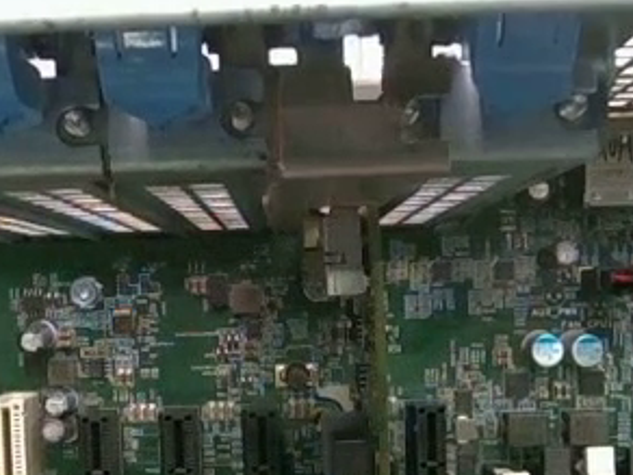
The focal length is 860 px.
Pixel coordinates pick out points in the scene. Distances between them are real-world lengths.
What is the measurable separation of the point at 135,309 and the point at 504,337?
0.09 metres

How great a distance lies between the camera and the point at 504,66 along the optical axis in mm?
98

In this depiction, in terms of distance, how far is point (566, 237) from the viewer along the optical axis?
216mm

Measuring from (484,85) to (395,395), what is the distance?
0.13m

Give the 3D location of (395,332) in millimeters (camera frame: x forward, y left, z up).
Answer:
(215, -20, -24)

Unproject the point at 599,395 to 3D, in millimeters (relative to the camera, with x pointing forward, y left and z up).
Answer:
(215, -71, -40)

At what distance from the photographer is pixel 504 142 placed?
108 millimetres

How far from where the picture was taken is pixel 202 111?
0.10 metres

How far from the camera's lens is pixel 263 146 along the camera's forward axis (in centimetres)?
10.8

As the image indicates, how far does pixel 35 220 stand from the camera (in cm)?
16.3

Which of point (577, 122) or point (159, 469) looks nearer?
point (577, 122)

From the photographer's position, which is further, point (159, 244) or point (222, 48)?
point (159, 244)

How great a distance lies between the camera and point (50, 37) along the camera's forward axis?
10.3 centimetres

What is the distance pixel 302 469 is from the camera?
211 mm

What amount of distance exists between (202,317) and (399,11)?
154 mm

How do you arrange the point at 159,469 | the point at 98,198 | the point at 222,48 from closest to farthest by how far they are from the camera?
the point at 222,48 < the point at 98,198 < the point at 159,469

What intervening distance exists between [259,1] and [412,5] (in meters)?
0.01

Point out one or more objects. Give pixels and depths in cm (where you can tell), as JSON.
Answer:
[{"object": "gpu", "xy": [343, 467]}, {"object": "motherboard", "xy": [246, 356], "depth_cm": 21.3}]
